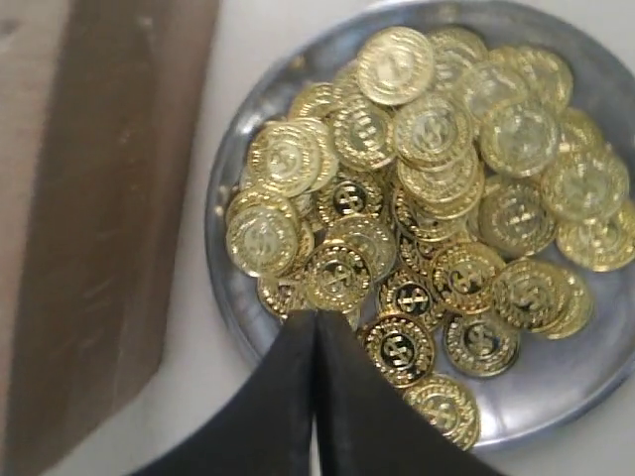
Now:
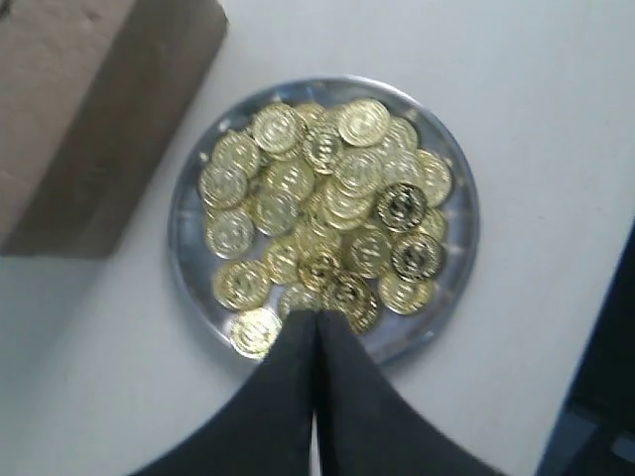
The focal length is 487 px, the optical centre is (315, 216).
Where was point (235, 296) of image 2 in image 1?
hidden
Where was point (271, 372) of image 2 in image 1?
on the gripper
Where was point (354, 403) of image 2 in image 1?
on the gripper
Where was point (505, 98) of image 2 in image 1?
out of view
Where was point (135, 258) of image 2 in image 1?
[184, 357]
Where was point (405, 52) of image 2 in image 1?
out of view
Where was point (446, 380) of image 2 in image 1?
out of view
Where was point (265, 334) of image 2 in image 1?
hidden
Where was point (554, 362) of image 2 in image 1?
out of view
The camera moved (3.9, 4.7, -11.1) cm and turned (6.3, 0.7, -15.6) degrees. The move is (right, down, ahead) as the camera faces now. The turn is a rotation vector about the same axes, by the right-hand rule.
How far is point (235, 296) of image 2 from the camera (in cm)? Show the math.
In image 1: hidden, so can't triangulate
Depth by eye ≈ 33.1 cm
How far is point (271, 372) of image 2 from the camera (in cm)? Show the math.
In image 1: it moves with the camera, so can't triangulate
Depth by eye ≈ 8.6 cm
